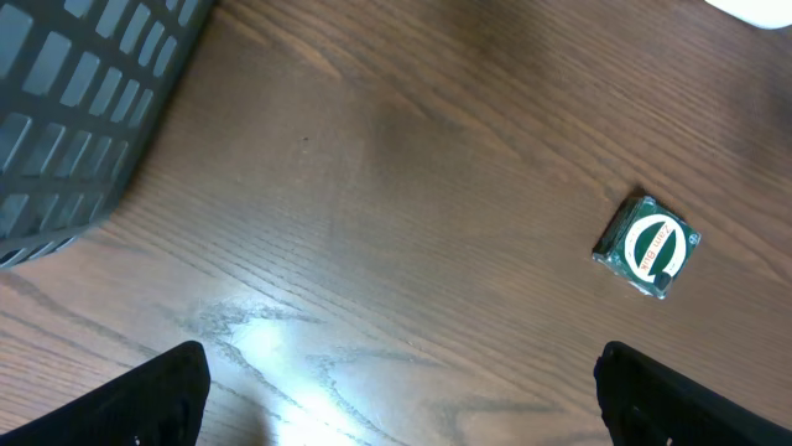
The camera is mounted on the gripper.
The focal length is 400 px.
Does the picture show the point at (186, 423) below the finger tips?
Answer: yes
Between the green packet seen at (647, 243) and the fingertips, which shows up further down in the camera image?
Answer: the fingertips
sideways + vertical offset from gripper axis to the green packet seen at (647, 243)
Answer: 204 mm right, then 85 mm down
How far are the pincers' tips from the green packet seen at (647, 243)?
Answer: 309 mm
